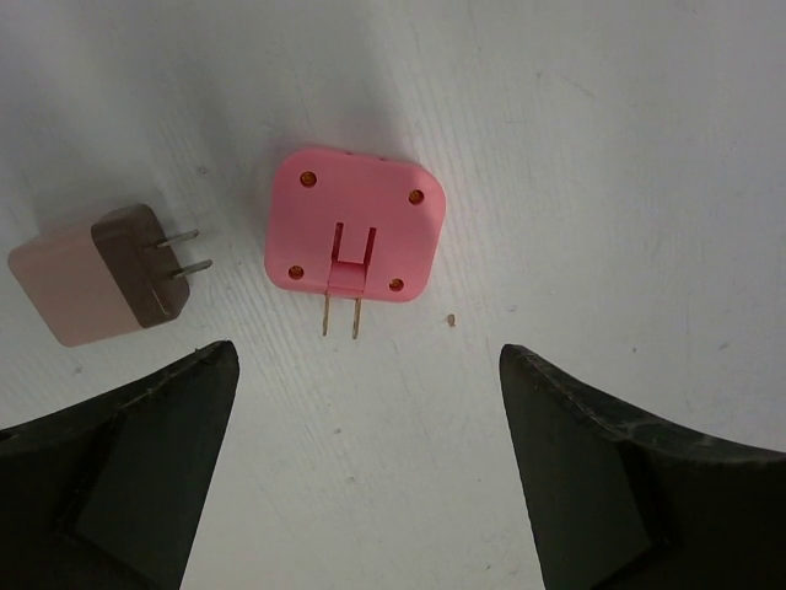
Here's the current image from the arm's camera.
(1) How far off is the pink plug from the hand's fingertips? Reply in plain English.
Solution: Distance from the claw tips to the pink plug is estimated at 0.056m.
